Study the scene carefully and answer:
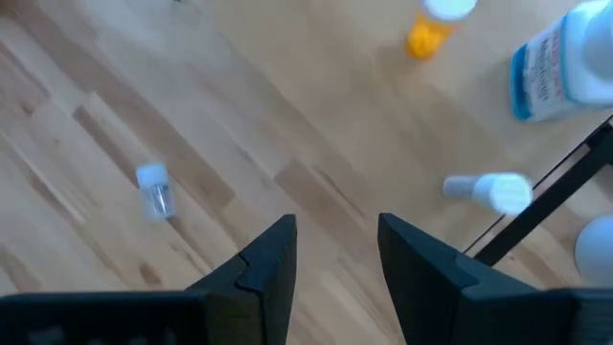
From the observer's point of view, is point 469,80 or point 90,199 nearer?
point 469,80

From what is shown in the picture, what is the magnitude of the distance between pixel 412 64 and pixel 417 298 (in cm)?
18.1

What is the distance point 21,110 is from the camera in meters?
0.404

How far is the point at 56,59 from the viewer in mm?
401

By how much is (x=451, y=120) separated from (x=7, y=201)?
0.537 m

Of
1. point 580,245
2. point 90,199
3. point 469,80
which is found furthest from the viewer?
point 90,199

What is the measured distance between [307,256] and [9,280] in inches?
15.50

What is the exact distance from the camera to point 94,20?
0.397m

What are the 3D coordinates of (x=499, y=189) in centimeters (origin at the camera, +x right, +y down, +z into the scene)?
(8.4, 0.7, 13.8)

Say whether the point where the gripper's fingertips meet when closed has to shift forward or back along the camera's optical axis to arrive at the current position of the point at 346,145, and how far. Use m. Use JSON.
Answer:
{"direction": "forward", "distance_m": 0.110}

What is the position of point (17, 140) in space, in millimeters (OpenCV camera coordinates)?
(-388, -43, 403)

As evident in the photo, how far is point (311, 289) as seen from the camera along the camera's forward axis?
1.202ft

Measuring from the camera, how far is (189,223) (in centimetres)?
38.0

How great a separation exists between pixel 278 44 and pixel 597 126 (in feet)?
0.732

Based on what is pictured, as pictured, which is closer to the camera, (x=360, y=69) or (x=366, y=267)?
(x=360, y=69)

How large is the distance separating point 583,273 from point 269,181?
37.0 centimetres

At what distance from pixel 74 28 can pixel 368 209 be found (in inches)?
17.45

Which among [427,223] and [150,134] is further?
[150,134]

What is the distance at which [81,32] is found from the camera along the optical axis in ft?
1.306

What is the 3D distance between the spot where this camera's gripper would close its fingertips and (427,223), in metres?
0.126

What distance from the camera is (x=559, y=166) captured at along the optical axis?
205 millimetres

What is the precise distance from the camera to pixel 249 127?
37.6 centimetres

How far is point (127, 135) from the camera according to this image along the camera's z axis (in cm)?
39.0

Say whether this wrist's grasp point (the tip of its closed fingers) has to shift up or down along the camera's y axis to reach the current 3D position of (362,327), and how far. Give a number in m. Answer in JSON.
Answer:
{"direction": "down", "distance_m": 0.162}

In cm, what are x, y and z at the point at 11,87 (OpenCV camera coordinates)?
(-39.7, -11.3, 40.6)

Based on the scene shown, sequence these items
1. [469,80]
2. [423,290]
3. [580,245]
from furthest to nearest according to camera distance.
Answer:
[580,245], [469,80], [423,290]

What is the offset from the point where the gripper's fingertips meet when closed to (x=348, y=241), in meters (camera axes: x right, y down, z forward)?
(0.032, 0.061, 0.255)
